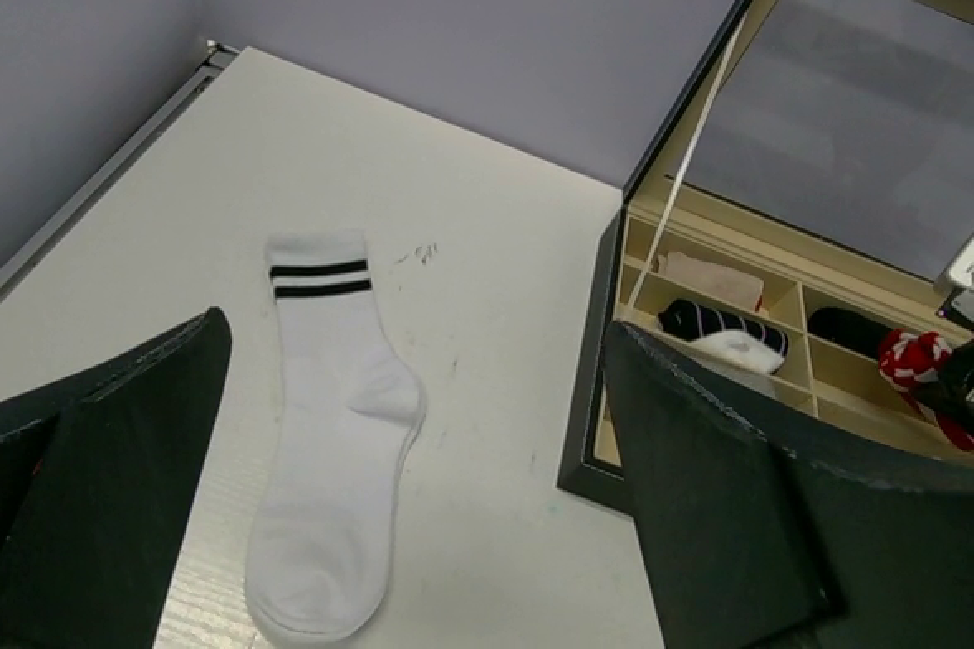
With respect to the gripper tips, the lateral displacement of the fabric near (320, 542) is 6cm left.
